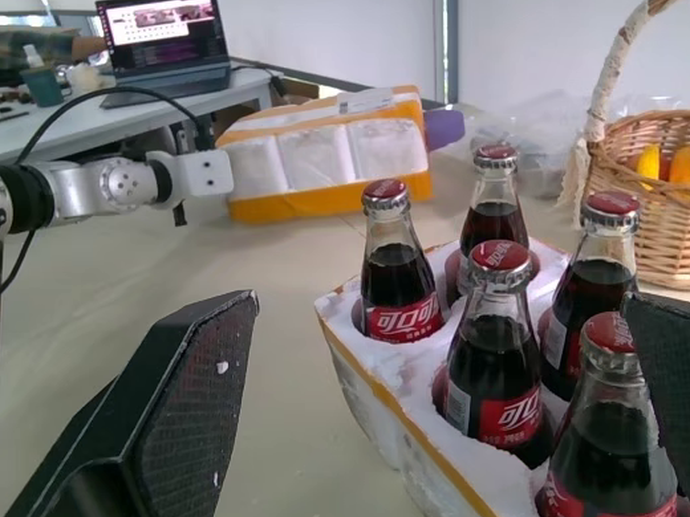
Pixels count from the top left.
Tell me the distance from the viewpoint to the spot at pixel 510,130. 68.5 centimetres
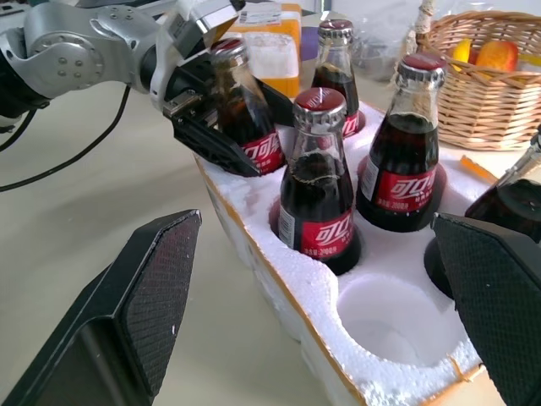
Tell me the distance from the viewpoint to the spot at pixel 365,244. 24.5 centimetres
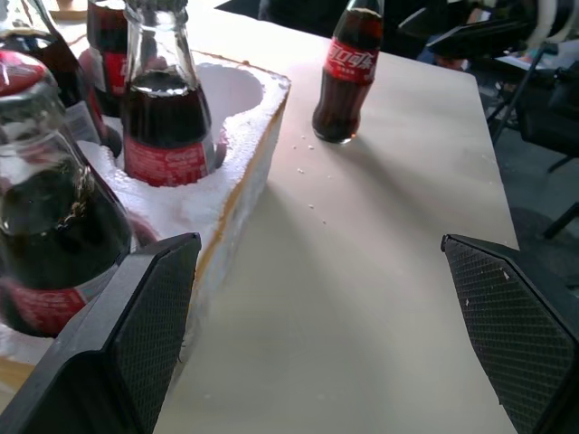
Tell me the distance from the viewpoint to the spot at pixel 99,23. 23.9 centimetres
